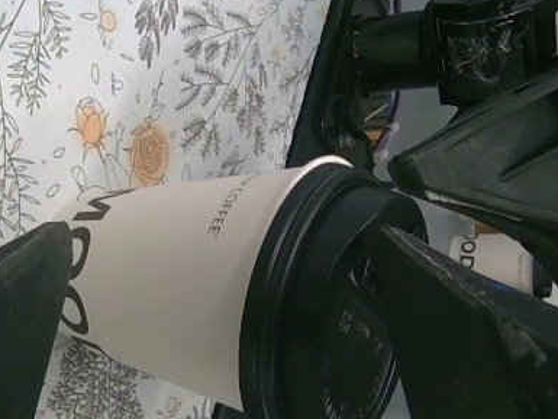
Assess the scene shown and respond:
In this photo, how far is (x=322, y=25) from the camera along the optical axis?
1.417 feet

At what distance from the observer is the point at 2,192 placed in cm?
19.9

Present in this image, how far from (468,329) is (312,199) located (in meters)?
0.065

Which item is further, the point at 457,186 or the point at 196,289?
the point at 457,186

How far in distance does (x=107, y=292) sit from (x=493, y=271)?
2.214 feet

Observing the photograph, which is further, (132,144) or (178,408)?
(178,408)

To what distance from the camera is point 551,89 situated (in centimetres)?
21.3

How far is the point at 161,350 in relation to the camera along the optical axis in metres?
0.170

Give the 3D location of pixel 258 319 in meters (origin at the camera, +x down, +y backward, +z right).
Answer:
(0.027, -0.143, -0.005)

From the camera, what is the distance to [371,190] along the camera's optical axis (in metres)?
0.171

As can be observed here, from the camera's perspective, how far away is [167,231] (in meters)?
0.173

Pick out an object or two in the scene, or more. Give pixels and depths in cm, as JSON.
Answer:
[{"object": "cup", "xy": [183, 280], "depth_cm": 16.1}]

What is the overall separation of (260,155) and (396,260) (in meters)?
0.226

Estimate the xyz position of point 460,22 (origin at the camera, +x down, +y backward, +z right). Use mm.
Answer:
(-128, -392, 124)

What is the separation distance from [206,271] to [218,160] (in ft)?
0.548

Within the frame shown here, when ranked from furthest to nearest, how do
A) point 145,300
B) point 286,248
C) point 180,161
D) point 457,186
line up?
point 180,161 → point 457,186 → point 145,300 → point 286,248

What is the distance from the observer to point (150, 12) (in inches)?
10.39

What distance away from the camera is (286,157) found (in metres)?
0.385
